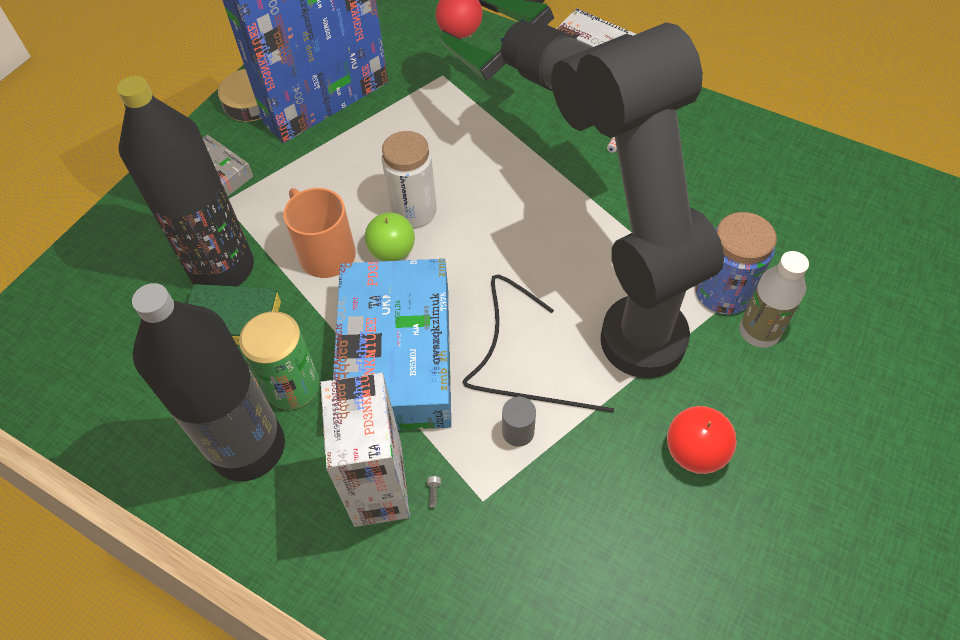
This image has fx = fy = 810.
Quick sanity check: the mug near (314, 218) more than 50cm out from the camera?
(a) No
(b) Yes
Answer:
(b) Yes
Is the can near (279, 359) nearer than 42cm to the camera or not?
(a) No
(b) Yes
Answer:
(a) No
What's the distance to the bolt near (433, 489) from the camera position?
(a) 90.6cm
(b) 31.3cm
(c) 63.6cm
(d) 44.6cm
Answer:
(a) 90.6cm
